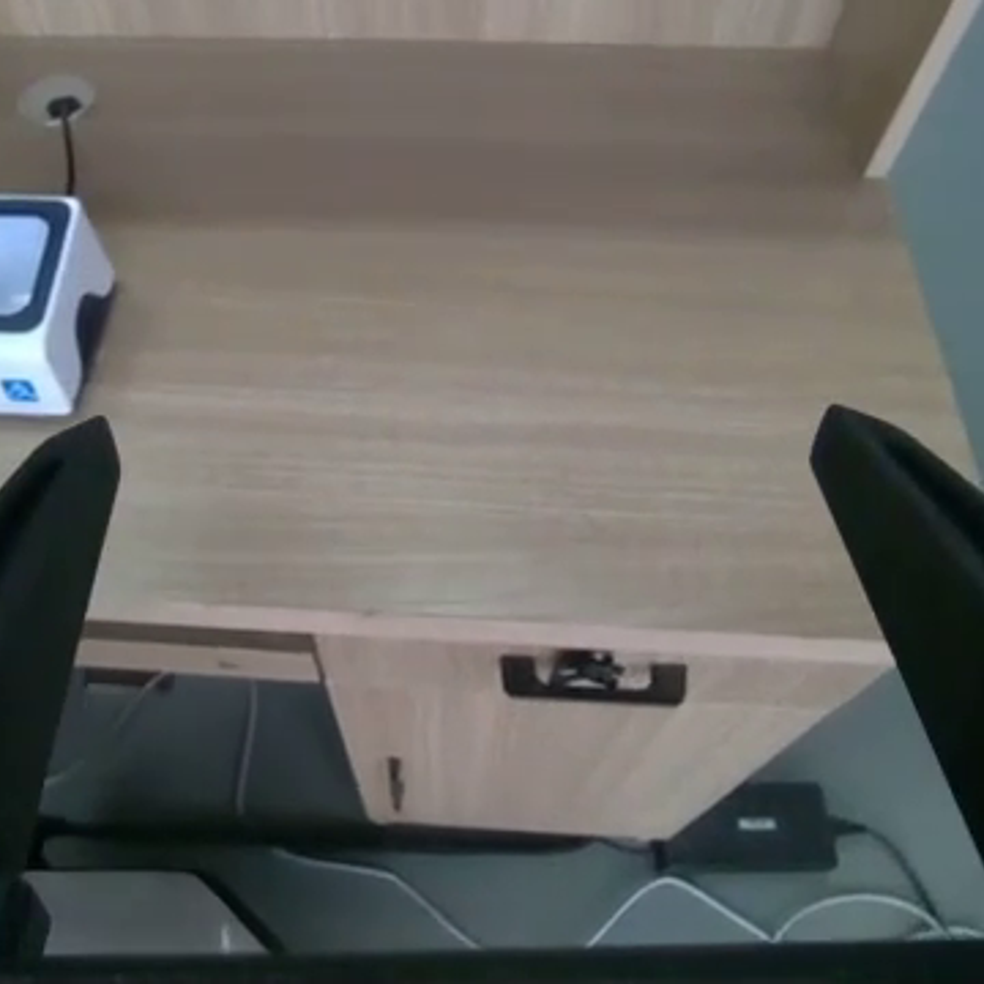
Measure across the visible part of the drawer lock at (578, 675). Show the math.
Physical size ≈ 10.6 cm
Edges: (500, 671), (683, 681)
Size in pixels = √((683 − 500)² + (681 − 671)²) = 183 px
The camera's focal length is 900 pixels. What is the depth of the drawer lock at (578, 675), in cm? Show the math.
Depth = focal length × physical size / size in pixels = 900 × 10.6 / 183 = 52.1 cm
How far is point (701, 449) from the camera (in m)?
0.482
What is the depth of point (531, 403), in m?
0.500
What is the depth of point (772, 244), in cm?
55.9
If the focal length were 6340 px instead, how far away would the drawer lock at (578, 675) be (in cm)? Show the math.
Depth = focal length × physical size / size in pixels = 6340 × 10.6 / 183 = 367.2 cm
